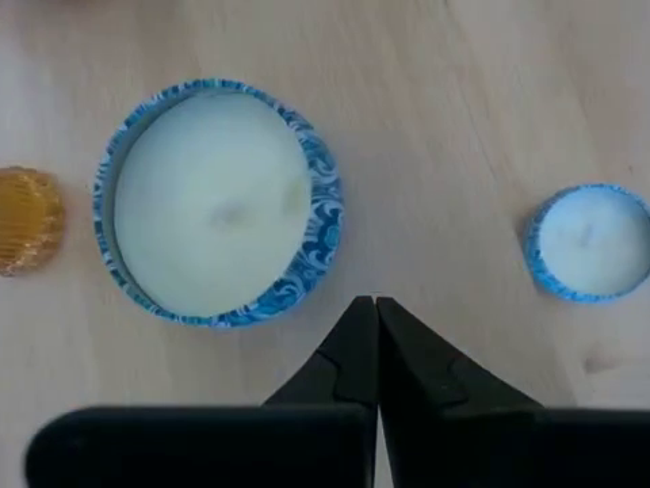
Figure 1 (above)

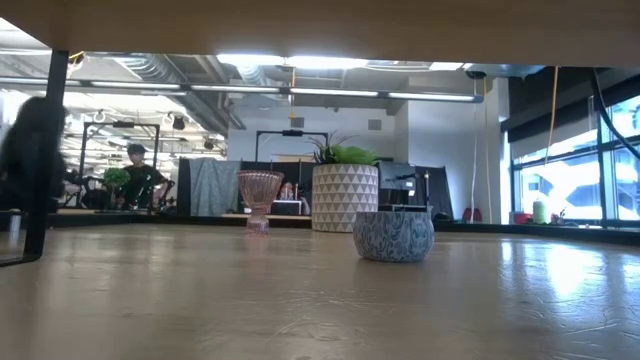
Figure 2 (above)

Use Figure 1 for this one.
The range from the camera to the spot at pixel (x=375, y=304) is 10.0 cm.
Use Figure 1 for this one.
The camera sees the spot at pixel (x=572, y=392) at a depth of 24.5 cm.
